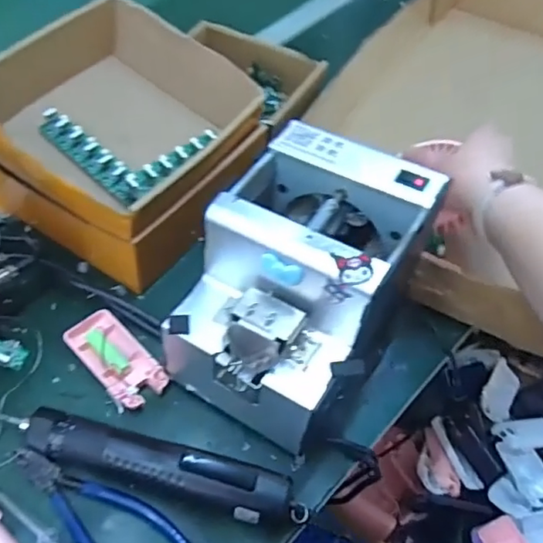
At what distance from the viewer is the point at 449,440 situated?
2.428 ft

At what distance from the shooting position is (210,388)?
42.5 cm

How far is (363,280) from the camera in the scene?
0.354 m

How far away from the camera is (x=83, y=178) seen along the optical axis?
20.43 inches

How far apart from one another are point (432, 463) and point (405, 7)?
0.586 meters

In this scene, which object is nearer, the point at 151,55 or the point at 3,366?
the point at 3,366

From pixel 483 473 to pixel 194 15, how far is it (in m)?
0.846

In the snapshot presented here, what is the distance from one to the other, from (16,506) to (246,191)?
283 millimetres

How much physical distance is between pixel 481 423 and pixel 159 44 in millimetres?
610

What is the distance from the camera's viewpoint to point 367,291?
14.10 inches

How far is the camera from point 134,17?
1.915ft

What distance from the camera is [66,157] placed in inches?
20.59

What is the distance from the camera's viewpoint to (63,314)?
0.481 metres

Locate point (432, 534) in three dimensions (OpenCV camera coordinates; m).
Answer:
(0.193, 0.324, 0.701)

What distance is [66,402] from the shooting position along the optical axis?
16.89 inches

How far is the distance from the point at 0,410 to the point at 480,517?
562 millimetres

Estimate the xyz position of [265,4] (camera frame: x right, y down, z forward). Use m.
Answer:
(-0.019, -0.446, 1.019)

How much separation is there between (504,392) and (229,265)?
0.584 meters

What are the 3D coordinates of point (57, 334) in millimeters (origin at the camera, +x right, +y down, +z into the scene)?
(-186, 55, 464)
